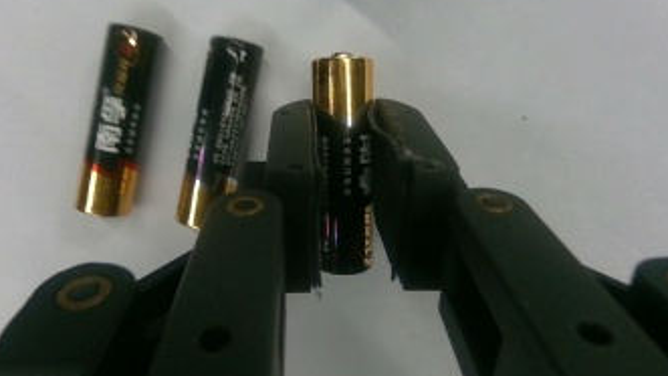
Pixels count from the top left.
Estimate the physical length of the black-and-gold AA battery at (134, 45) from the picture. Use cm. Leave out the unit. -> 4.8
